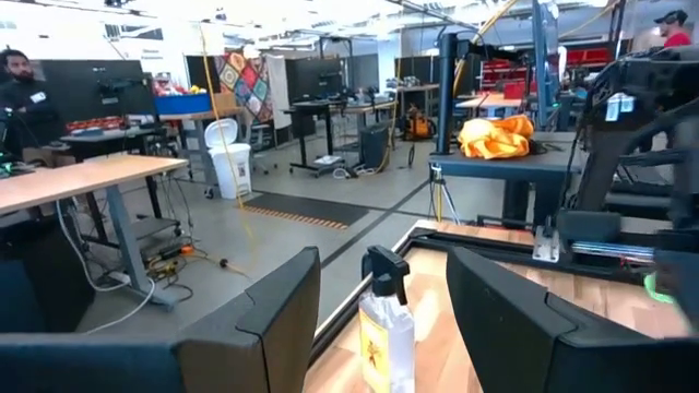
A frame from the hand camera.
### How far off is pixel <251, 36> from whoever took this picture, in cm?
Approximately 525.2 cm

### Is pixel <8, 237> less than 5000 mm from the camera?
Yes

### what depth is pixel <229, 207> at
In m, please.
Approximately 3.901 m

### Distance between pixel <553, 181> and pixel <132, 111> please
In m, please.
Approximately 2.946 m

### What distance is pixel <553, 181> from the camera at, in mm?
Approximately 1050 mm

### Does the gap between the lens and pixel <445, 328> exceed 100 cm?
No

